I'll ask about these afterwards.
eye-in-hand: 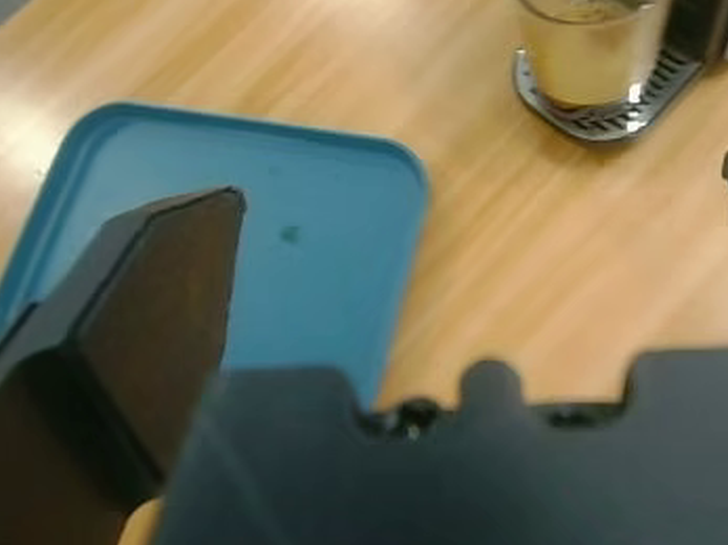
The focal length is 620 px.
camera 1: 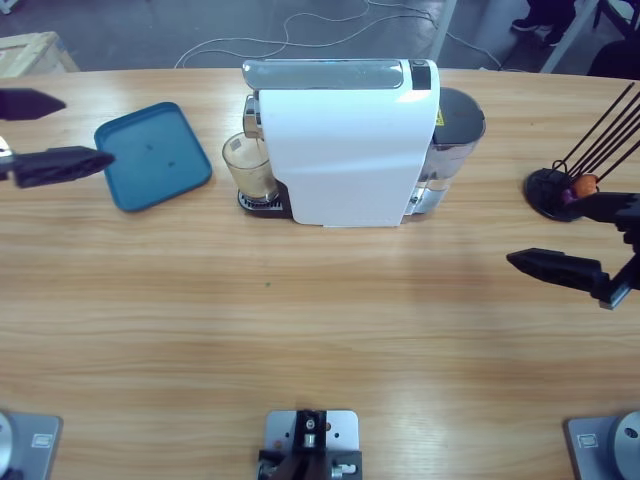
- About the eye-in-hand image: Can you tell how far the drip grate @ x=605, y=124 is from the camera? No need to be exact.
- 299 mm
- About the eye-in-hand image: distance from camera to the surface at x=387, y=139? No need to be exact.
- 353 mm
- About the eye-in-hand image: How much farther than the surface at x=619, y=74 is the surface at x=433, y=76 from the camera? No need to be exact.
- 107 mm
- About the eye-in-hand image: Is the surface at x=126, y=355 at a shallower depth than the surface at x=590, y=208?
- Yes
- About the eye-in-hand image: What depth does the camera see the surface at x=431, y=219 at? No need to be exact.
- 345 mm
